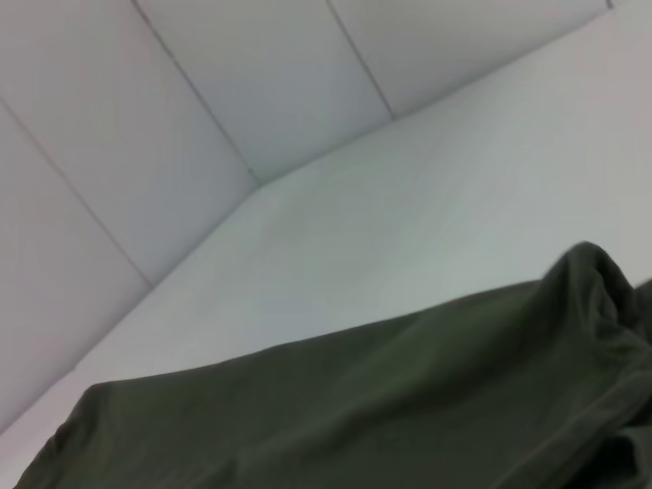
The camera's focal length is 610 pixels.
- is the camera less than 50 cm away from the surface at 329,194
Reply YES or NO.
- NO
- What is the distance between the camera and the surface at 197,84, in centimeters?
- 132.8 cm
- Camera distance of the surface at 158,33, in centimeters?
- 129.6 cm
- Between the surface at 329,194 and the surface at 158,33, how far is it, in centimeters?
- 60.2 cm
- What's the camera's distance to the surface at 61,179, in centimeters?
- 106.9 cm
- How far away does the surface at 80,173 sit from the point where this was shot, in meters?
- 1.098 m
